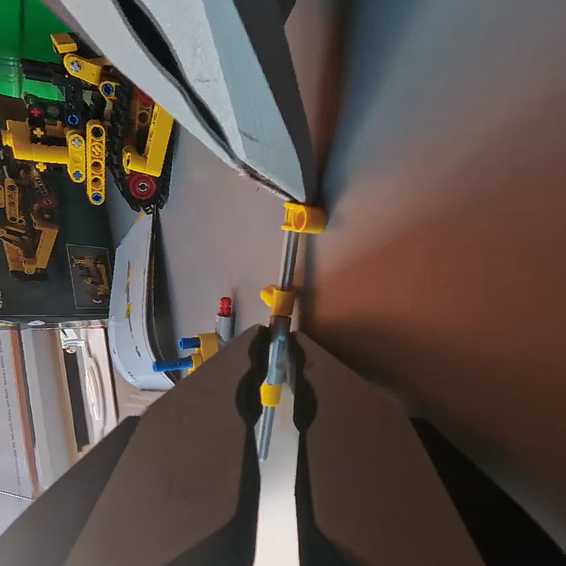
- How far do you reckon pixel (x=536, y=30) is from pixel (x=166, y=452)?
A: 55 mm B: 102 mm
- B
- What's the range from the camera to pixel (x=3, y=167)?
A: 82 mm B: 353 mm C: 39 mm D: 170 mm
- B
- Depth to pixel (x=519, y=179), please.
A: 9 mm B: 19 mm C: 90 mm D: 42 mm
- C
